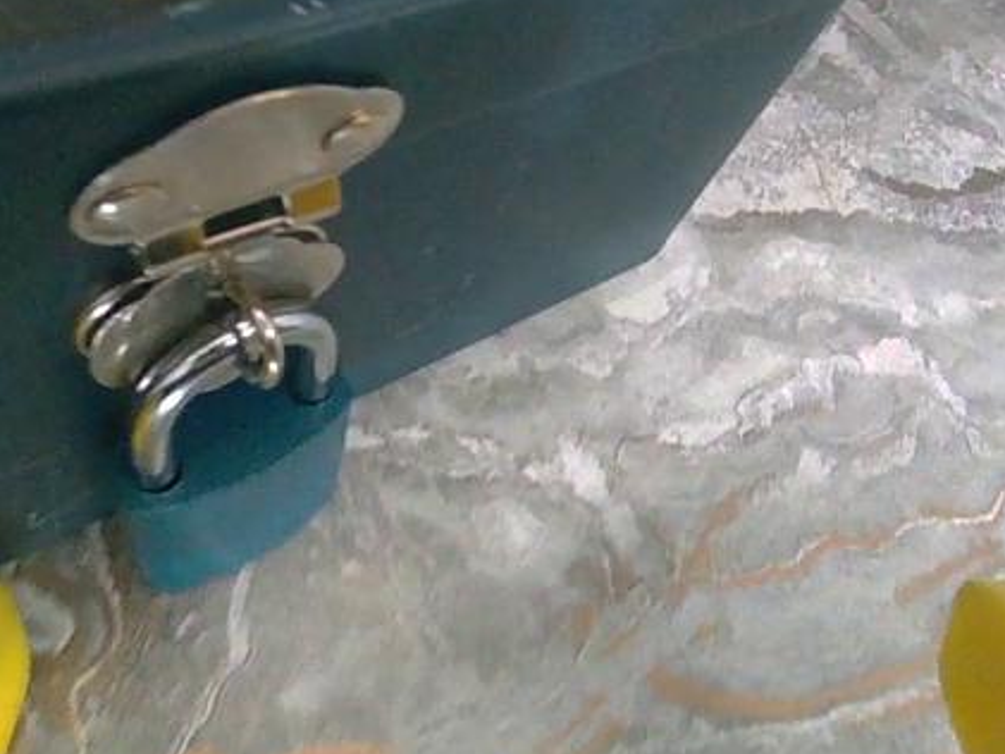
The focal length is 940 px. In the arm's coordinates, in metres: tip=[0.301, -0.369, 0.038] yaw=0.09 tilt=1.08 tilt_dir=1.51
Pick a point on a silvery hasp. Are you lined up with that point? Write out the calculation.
Silvery hasp: at (232, 177)
Spot straight below the gripper: (436, 677)
Gap right in the image ≈ -0.029 m
Gap up in the image ≈ 0.018 m
Image right, in the arm's axes = (cos(yaw), sin(yaw)) = (cos(0.09), sin(0.09)) = (0.996, 0.090)
Image up, in the arm's axes = (-sin(yaw), cos(yaw)) = (-0.090, 0.996)
Move = gap right × image right + gap up × image up = -0.029 × (0.996, 0.090) + 0.018 × (-0.090, 0.996) = (-0.031, 0.015) m
New position = tip + move = (0.301, -0.369) + (-0.031, 0.015) = (0.270, -0.354) m
Distance to move = √((-0.031)² + 0.015²) = 0.034 m
Lined up (within 0.02 m)? 0.034 ≥ 0.02, so no
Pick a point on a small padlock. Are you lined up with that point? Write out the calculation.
Small padlock: at (232, 461)
Spot straight below the gripper: (436, 677)
Gap right in the image ≈ -0.026 m
Gap up in the image ≈ 0.013 m
Image right, in the arm's axes = (cos(yaw), sin(yaw)) = (cos(0.09), sin(0.09)) = (0.996, 0.090)
Image up, in the arm's axes = (-sin(yaw), cos(yaw)) = (-0.090, 0.996)
Move = gap right × image right + gap up × image up = -0.026 × (0.996, 0.090) + 0.013 × (-0.090, 0.996) = (-0.027, 0.011) m
New position = tip + move = (0.301, -0.369) + (-0.027, 0.011) = (0.274, -0.358) m
Distance to move = √((-0.027)² + 0.011²) = 0.029 m
Lined up (within 0.02 m)? 0.029 ≥ 0.02, so no
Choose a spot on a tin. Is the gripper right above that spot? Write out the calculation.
Tin: at (409, 20)
Spot straight below the gripper: (436, 677)
Gap right in the image ≈ -0.019 m
Gap up in the image ≈ 0.025 m
Image right, in the arm's axes = (cos(yaw), sin(yaw)) = (cos(0.09), sin(0.09)) = (0.996, 0.090)
Image up, in the arm's axes = (-sin(yaw), cos(yaw)) = (-0.090, 0.996)
Move = gap right × image right + gap up × image up = -0.019 × (0.996, 0.090) + 0.025 × (-0.090, 0.996) = (-0.021, 0.023) m
New position = tip + move = (0.301, -0.369) + (-0.021, 0.023) = (0.280, -0.346) m
Distance to move = √((-0.021)² + 0.023²) = 0.031 m
Lined up (within 0.02 m)? 0.031 ≥ 0.02, so no
